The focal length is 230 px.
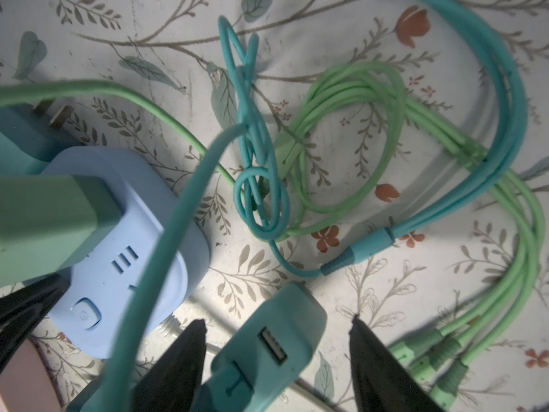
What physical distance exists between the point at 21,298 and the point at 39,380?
0.130 m

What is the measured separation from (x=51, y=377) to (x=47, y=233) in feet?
0.633

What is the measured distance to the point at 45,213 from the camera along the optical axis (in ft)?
0.281

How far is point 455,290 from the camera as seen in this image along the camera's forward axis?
0.412ft

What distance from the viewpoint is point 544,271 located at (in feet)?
0.381

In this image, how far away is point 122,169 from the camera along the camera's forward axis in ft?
0.391

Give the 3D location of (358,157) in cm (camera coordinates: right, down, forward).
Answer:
(4.4, -2.4, 12.2)

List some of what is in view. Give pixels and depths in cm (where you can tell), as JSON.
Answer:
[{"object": "loose teal charger", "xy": [270, 353]}, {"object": "counter", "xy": [405, 296], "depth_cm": 13.1}]

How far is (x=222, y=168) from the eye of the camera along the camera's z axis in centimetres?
13.4

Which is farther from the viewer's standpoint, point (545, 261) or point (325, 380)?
point (325, 380)

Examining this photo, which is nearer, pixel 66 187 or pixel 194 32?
pixel 66 187

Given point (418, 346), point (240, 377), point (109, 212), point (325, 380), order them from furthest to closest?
point (325, 380) → point (418, 346) → point (109, 212) → point (240, 377)

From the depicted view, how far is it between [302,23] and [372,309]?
0.495ft

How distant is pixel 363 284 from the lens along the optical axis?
0.134 m

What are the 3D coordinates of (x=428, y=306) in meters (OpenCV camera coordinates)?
(0.087, 0.053, 0.130)

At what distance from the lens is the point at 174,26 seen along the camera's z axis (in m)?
0.125

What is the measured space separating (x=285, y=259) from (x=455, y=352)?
10.4 cm

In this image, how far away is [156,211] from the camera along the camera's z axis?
12.0 centimetres
